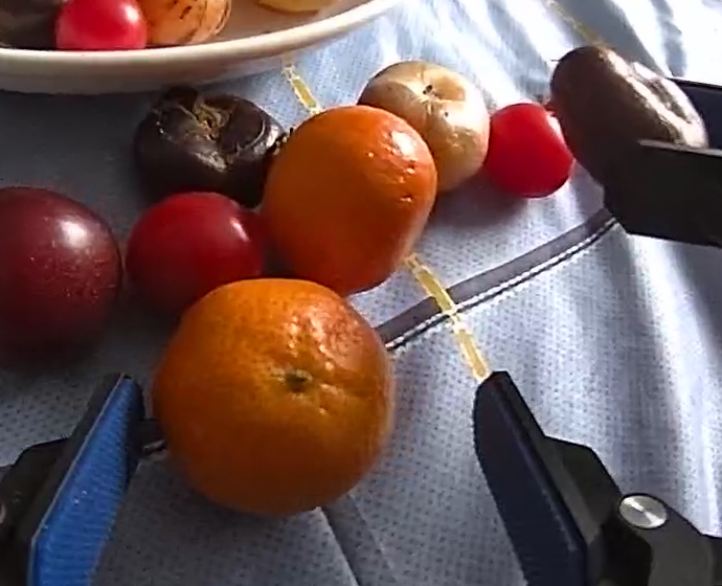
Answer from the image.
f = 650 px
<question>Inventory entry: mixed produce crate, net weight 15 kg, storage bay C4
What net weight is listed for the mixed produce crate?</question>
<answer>15 kg</answer>
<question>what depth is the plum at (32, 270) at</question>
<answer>11.6 cm.</answer>
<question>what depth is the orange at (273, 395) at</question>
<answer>10.8 cm.</answer>
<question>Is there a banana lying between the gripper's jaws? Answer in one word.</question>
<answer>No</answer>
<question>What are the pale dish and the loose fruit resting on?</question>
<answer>a light blue cloth</answer>
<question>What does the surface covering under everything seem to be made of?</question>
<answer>It seems to be made of woven fabric.</answer>
